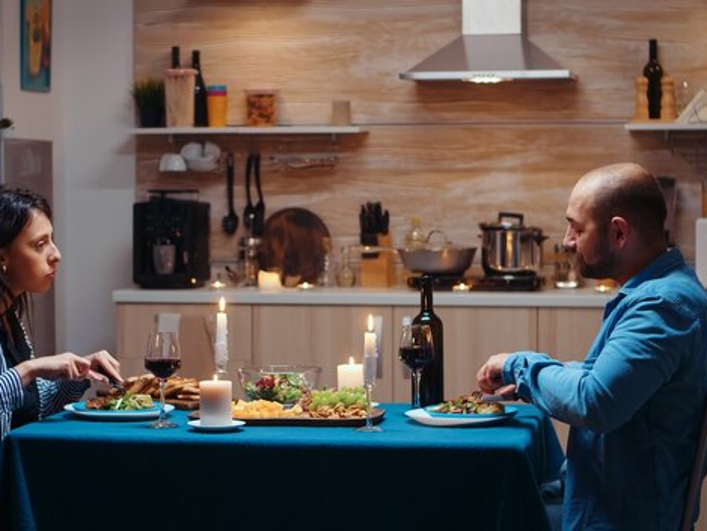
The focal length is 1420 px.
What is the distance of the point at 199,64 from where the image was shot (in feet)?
20.6

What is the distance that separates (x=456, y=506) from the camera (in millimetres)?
2821

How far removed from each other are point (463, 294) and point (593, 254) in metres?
2.63

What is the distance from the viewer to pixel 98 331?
6.42m

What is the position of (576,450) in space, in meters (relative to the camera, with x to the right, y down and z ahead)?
(0.45, 0.37, 2.89)

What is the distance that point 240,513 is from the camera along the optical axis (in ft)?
9.46

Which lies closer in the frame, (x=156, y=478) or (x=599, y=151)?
(x=156, y=478)

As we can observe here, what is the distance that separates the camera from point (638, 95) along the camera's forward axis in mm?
5892

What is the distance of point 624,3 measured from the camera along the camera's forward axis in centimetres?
604

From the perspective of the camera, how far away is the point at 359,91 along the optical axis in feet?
20.4

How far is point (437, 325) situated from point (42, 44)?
3.35 m

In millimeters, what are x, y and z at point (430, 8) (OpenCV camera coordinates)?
(331, -1107, 6143)

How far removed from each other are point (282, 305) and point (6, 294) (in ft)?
8.36

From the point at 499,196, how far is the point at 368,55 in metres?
0.84

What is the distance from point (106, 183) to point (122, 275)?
0.42 metres

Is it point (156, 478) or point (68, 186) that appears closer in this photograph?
point (156, 478)

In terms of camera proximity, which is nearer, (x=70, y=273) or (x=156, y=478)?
(x=156, y=478)

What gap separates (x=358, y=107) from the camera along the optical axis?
6215 millimetres

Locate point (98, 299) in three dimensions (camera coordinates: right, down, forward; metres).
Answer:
(-1.16, 0.15, 6.43)

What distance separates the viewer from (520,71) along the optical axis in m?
5.70

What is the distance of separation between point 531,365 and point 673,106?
318 cm
